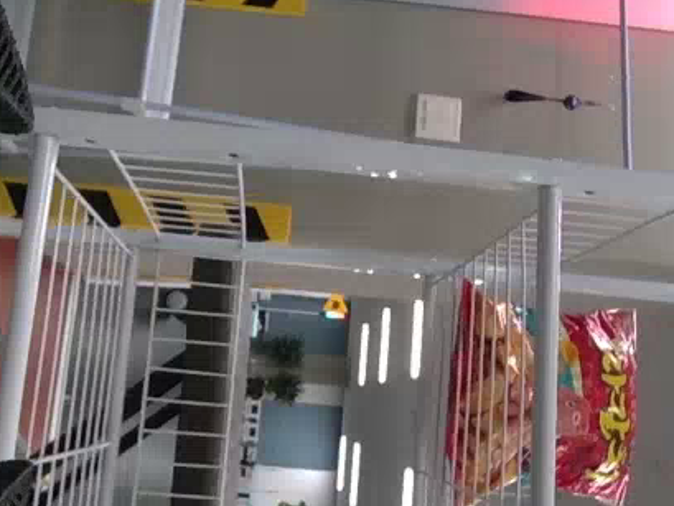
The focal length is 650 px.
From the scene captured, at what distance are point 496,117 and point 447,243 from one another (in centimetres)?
37.3

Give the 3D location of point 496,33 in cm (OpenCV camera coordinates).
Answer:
(43.1, -59.4, 183.3)

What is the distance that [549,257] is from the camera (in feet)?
1.165

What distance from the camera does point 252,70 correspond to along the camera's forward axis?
1.737m

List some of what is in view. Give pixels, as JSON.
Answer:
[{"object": "red snack bag", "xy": [597, 406]}]

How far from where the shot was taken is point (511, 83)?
1.800 m

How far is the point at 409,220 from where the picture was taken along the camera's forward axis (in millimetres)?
1683

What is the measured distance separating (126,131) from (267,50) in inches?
58.87

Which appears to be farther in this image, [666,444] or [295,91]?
[666,444]

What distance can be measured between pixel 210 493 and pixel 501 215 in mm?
1313

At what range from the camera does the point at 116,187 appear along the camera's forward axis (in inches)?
64.30

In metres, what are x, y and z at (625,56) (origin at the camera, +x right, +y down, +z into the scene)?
(0.771, -0.524, 1.826)

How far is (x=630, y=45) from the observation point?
186.2 cm

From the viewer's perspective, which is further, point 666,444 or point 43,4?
point 666,444

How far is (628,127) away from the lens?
5.820 ft

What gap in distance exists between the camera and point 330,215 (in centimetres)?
166.8

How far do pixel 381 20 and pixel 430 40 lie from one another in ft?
0.472

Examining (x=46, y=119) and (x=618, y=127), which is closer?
(x=46, y=119)
